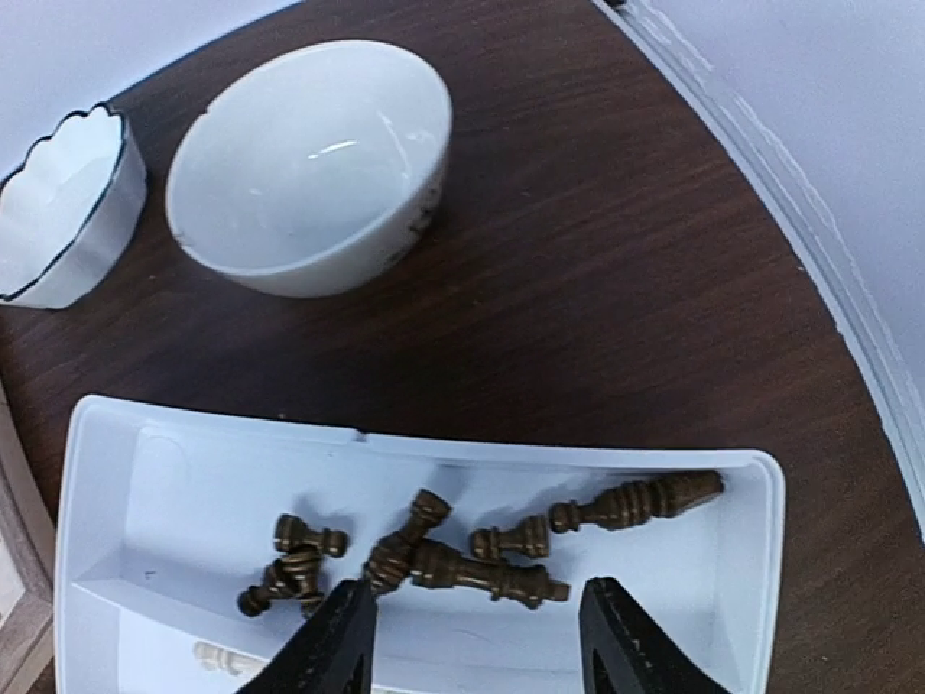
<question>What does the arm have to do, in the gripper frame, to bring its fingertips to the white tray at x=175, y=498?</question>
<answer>13.3 cm to the left, then 5.0 cm down, then 7.8 cm forward</answer>
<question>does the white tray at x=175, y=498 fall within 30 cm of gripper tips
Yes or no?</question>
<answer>yes</answer>
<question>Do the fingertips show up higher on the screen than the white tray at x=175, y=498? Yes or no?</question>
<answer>no</answer>
